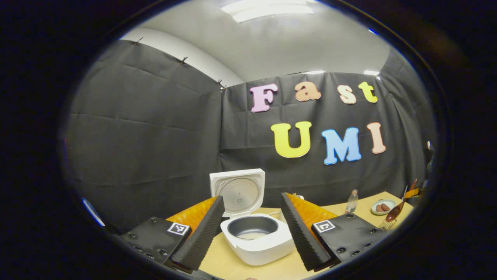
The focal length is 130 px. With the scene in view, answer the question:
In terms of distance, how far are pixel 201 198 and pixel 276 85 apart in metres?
1.378

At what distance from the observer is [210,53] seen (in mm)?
2229

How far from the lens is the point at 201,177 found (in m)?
0.950

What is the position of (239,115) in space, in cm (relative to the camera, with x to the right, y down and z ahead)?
(-10.2, -30.0, 121.2)

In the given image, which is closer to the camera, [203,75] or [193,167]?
[193,167]

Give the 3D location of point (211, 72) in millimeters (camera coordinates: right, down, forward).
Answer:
(-859, -1779, 2335)

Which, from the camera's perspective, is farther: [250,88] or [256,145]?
[250,88]

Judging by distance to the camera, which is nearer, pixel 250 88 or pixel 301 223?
pixel 301 223

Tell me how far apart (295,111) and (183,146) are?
0.976 meters

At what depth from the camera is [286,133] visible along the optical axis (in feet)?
3.213

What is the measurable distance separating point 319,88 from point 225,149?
1145mm

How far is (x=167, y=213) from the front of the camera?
575 mm

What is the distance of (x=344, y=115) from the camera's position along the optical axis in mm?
816

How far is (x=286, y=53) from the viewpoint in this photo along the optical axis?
2.053 m

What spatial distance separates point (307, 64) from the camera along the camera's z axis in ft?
7.313

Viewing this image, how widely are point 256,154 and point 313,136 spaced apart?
51.4 cm

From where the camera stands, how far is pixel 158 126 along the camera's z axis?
2.174 ft
